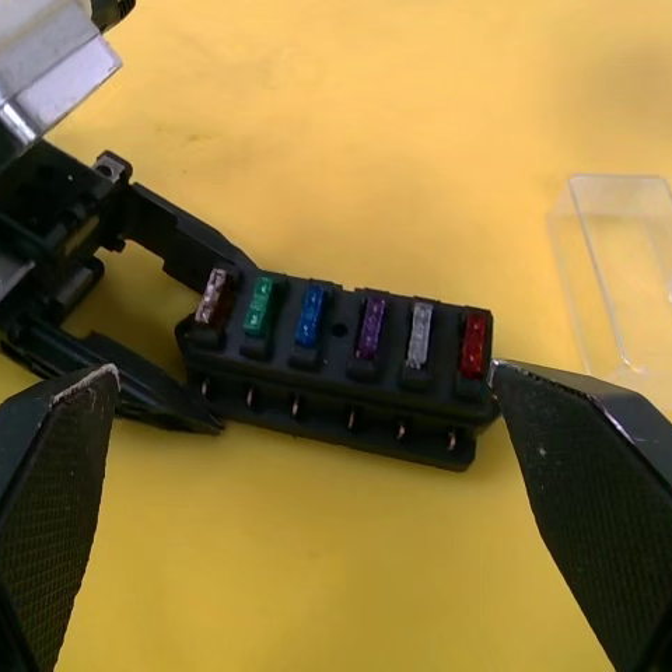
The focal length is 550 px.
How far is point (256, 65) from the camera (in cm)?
31.4
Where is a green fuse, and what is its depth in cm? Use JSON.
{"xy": [258, 318], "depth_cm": 17.5}
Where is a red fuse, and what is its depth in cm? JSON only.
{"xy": [472, 364], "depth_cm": 16.5}
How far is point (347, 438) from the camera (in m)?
0.176
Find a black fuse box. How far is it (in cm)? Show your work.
Position in the image: (366, 370)
Edges: (324, 440), (352, 291)
Apparent size = √((352 - 324)² + (440 - 291)²) = 152 px
Actual size ≈ 5.0 cm
Distance from the camera = focal length · actual size / apparent size = 550 · 5.0 / 152 = 18.1 cm
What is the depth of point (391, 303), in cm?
18.1
